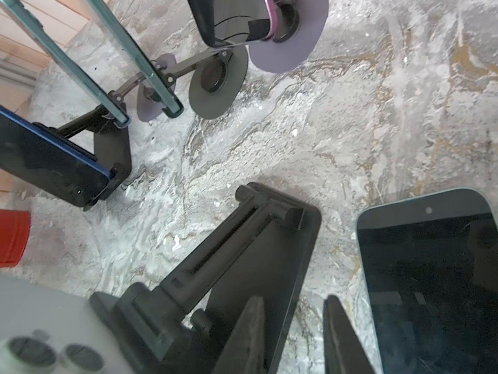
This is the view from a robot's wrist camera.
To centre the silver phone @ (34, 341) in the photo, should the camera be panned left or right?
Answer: left
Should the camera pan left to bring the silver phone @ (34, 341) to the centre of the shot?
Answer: yes
